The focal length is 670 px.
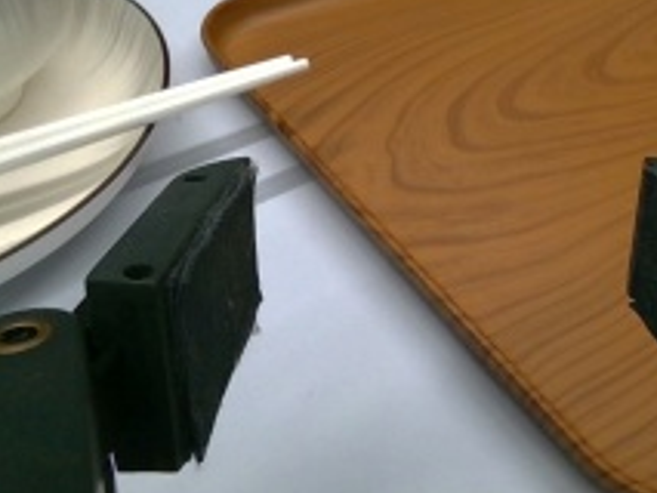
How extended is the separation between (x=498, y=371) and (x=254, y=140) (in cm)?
12.6

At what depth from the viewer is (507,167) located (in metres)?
0.23

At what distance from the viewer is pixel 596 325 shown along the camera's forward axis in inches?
7.27

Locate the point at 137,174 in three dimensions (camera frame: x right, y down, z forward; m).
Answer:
(-0.065, -0.025, 0.237)

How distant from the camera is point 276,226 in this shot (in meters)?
0.22

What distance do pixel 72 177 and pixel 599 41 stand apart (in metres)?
0.22

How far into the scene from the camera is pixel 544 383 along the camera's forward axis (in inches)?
6.85

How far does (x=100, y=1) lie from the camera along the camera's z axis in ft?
0.87

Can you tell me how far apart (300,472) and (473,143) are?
0.427ft

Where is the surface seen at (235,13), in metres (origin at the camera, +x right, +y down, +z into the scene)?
(-0.039, -0.101, 0.289)

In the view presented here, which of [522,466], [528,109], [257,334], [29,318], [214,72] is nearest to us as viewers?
[29,318]

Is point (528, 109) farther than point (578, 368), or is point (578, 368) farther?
point (528, 109)

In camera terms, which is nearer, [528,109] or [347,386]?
[347,386]

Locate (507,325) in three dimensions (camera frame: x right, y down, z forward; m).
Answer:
(0.051, 0.022, 0.186)

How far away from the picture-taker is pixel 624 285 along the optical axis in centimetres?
19.3

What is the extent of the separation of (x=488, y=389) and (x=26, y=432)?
0.450ft

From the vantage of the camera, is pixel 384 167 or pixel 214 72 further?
pixel 214 72

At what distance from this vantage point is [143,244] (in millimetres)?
82

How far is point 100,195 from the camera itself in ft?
0.63

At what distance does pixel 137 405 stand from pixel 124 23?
8.34 inches

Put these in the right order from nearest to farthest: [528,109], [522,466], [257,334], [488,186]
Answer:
1. [522,466]
2. [257,334]
3. [488,186]
4. [528,109]

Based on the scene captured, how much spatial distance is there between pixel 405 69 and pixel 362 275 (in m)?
0.10

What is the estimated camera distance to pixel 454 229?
21.0 cm
